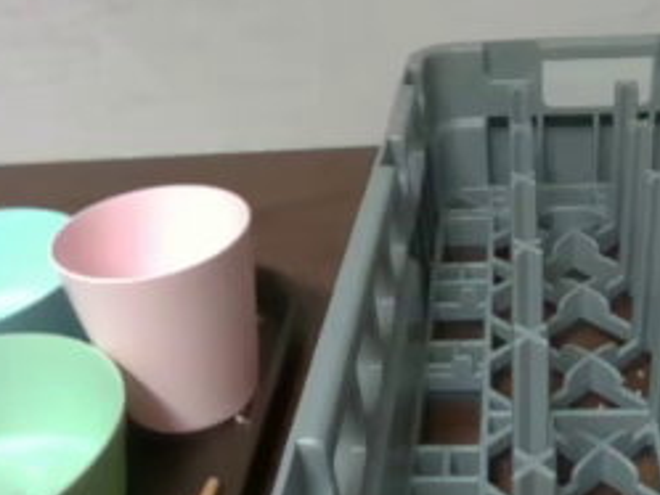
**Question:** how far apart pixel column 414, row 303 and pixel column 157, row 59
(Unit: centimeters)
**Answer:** ~33.4 centimeters.

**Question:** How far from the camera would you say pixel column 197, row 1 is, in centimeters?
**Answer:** ~59.4 centimeters.

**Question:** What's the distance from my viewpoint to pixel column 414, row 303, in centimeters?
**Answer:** ~35.8 centimeters.

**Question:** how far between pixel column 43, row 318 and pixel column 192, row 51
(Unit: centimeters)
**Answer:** ~28.2 centimeters.

